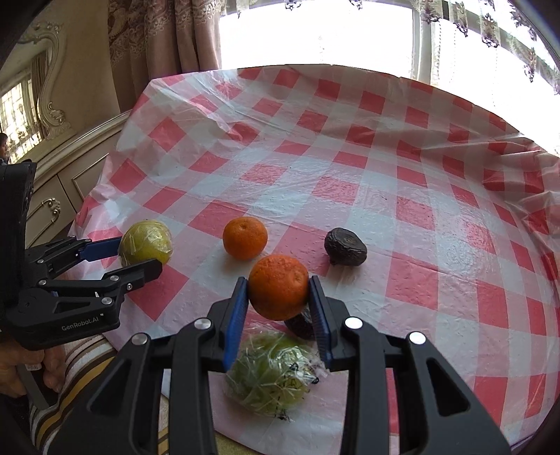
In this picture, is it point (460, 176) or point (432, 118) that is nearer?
point (460, 176)

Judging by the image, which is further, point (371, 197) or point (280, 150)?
point (280, 150)

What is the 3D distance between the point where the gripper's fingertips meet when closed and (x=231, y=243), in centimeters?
7.8

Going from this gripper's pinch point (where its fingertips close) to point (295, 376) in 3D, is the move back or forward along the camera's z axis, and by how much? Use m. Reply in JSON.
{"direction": "back", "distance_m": 0.030}

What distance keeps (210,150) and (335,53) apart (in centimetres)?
45.2

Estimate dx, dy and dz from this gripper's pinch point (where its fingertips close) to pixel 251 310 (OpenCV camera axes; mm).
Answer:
(-24, 28, 36)

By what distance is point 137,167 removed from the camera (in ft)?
1.043

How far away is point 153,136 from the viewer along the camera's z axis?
0.324m

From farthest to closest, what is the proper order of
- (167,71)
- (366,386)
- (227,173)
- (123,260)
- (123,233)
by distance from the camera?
(167,71) > (227,173) > (123,233) > (123,260) > (366,386)

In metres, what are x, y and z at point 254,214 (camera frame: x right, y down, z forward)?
(-0.028, -0.019, 0.252)

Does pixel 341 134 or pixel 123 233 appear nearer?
pixel 123 233

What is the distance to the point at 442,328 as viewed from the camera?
13.3 cm

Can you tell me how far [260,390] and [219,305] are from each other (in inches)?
2.16

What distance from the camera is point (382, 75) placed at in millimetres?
374

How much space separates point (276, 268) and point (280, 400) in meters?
0.077

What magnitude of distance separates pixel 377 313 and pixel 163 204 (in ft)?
0.981

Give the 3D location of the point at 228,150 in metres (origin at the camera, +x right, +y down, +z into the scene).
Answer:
(-0.098, -0.153, 0.388)

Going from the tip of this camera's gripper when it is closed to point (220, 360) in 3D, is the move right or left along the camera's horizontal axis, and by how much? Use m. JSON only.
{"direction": "left", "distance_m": 0.021}

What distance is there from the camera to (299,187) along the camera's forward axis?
29.0cm

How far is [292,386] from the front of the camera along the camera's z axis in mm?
95

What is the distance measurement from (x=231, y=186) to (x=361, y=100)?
378mm

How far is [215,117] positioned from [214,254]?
0.321 metres

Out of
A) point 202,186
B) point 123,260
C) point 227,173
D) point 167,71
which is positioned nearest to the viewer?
point 123,260

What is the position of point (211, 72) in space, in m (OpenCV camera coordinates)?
(-0.171, -0.398, 0.419)

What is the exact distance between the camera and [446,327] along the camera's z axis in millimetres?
132

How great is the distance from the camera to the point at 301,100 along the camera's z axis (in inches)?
17.75

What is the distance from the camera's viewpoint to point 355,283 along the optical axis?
17.8cm
